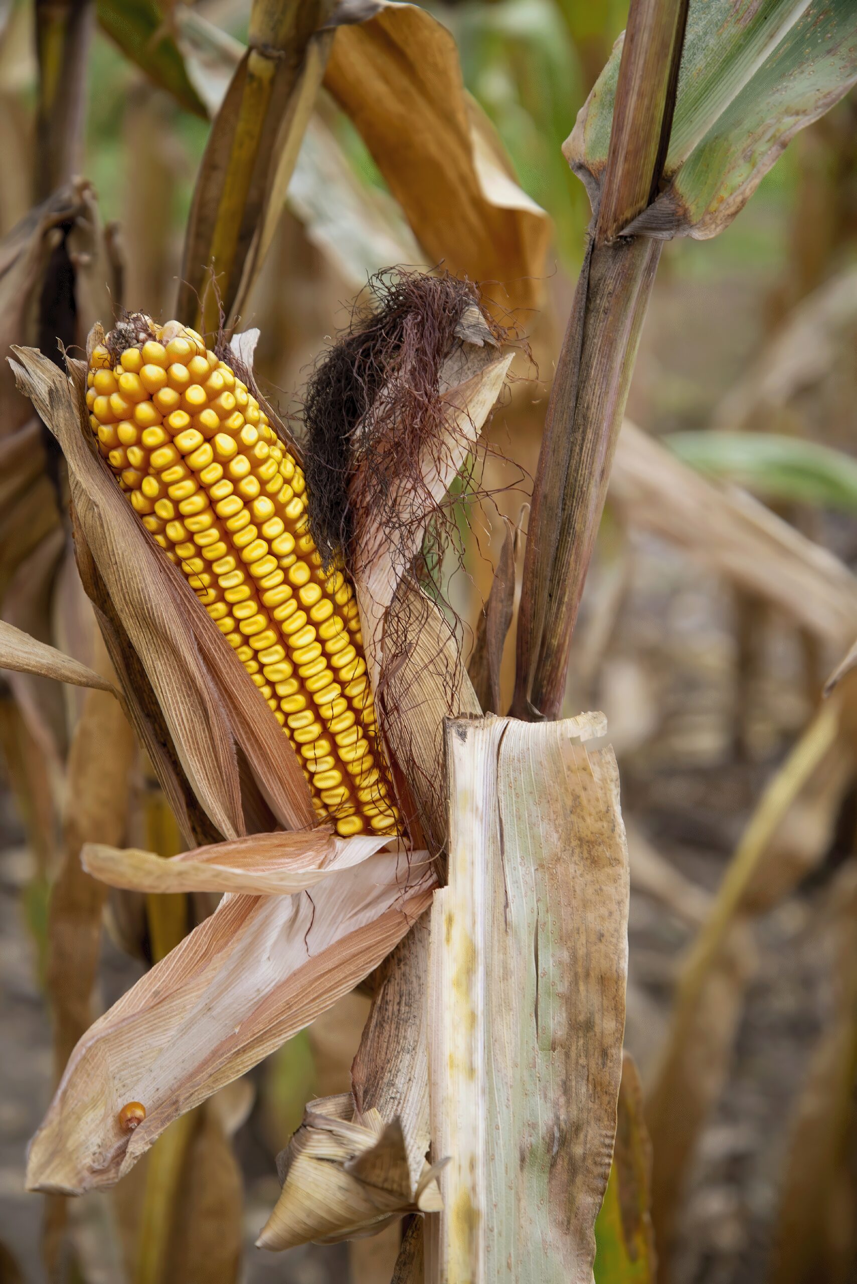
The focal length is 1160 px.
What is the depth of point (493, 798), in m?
0.374
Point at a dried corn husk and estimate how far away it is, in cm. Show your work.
Pixel: (219, 1014)
Endpoints: (27, 1168), (404, 864)
Size in the image = √((404 - 27)² + (1168 - 864)²) = 484 px
Actual size ≈ 15.3 cm
Depth = focal length · actual size / size in the image = 1160 · 15.3 / 484 = 36.7 cm
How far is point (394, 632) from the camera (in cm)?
39.4
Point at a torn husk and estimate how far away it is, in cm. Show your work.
Pixel: (344, 1177)
Endpoints: (256, 1241), (404, 1144)
Size in the image = √((404 - 256)² + (1241 - 1144)²) = 177 px
Actual size ≈ 5.0 cm
Depth = focal length · actual size / size in the image = 1160 · 5.0 / 177 = 32.8 cm
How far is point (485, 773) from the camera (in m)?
0.373
